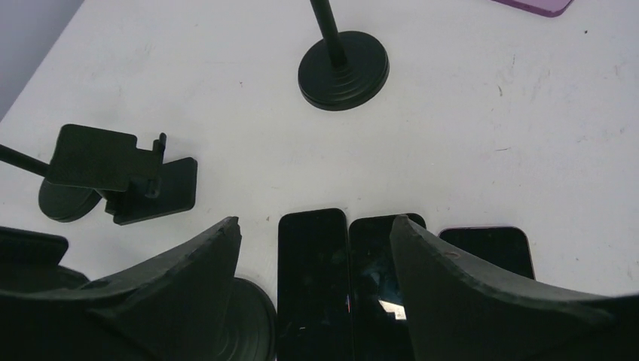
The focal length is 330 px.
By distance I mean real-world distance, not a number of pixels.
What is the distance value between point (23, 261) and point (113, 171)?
140mm

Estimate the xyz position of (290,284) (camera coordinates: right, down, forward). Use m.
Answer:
(-0.028, 0.096, 0.308)

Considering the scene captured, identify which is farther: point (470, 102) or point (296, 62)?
point (296, 62)

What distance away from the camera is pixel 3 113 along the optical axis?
618 mm

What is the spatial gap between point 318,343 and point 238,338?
0.076 metres

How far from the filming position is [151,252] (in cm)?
37.9

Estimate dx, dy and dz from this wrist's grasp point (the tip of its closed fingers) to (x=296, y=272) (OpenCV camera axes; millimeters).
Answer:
(-21, 68, 161)

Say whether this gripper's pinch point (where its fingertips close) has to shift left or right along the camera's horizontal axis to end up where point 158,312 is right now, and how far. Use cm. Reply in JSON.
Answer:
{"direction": "left", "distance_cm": 3.0}

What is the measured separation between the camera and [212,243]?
0.107 metres

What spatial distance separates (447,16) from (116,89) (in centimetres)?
51.2

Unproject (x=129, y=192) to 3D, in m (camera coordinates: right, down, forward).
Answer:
(-0.245, 0.011, 0.415)

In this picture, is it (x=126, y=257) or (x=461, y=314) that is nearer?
(x=461, y=314)

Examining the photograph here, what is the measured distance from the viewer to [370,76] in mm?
372

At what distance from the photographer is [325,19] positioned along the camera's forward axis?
33.0 cm

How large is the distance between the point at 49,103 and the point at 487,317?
2.439 feet

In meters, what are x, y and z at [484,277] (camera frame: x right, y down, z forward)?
(0.043, 0.024, 0.083)

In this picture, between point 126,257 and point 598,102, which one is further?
point 126,257

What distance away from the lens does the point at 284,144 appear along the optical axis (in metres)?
0.386

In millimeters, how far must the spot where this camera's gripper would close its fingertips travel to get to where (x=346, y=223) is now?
170

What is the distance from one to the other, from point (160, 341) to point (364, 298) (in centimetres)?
24.2

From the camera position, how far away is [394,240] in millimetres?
148

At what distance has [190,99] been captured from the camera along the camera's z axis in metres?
0.468

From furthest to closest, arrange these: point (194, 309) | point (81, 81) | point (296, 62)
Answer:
point (81, 81) → point (296, 62) → point (194, 309)

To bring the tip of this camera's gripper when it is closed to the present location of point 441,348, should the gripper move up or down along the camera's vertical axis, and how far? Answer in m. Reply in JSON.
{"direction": "down", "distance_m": 0.033}

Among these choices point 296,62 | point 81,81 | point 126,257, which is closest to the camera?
point 126,257

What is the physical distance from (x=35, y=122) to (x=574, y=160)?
0.780 metres

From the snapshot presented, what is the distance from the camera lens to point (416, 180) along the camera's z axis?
32.0cm
